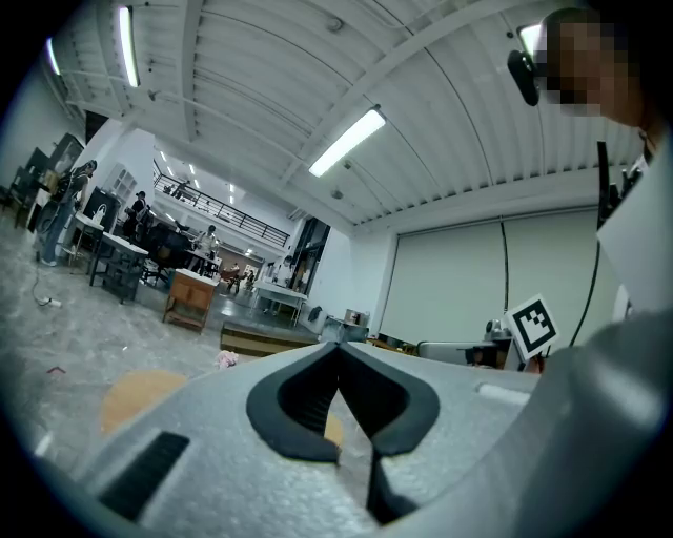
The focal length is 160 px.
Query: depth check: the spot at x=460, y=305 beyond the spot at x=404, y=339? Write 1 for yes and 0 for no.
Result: 0
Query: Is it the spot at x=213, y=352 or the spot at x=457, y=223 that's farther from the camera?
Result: the spot at x=457, y=223
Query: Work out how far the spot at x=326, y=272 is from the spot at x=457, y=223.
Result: 3.10 m
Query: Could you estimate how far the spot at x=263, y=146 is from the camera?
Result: 2.01 m
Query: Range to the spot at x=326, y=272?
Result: 4.12 m
